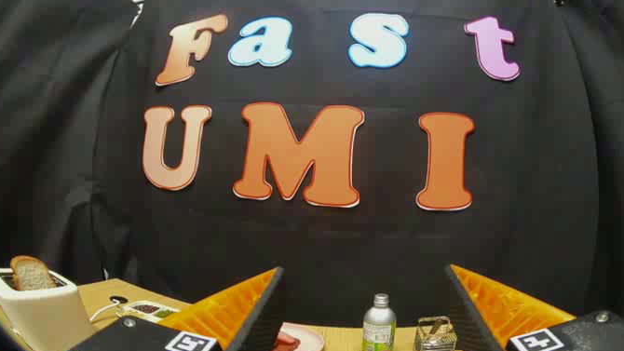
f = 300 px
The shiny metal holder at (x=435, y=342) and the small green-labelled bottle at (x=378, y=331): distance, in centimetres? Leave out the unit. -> 11
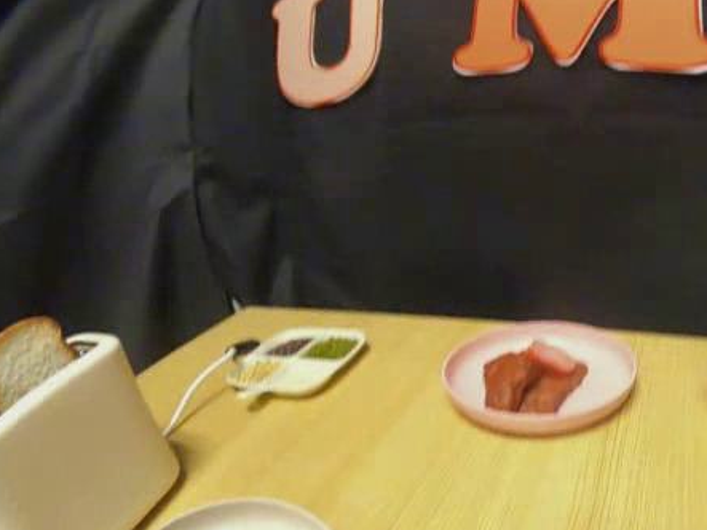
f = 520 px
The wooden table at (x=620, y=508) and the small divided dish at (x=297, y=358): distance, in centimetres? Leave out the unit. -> 45
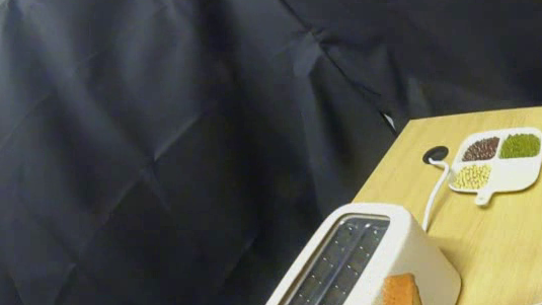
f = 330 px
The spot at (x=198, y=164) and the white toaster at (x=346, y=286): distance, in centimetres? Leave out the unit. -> 68
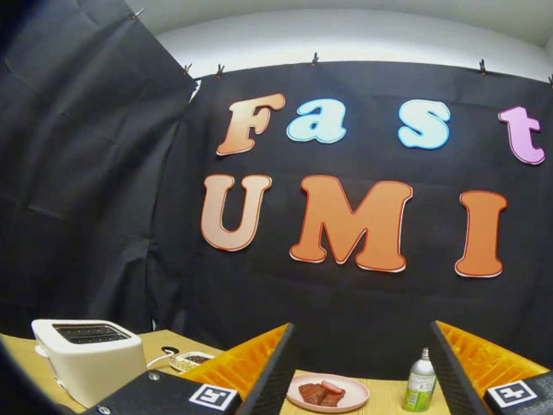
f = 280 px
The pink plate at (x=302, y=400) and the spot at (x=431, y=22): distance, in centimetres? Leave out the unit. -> 296
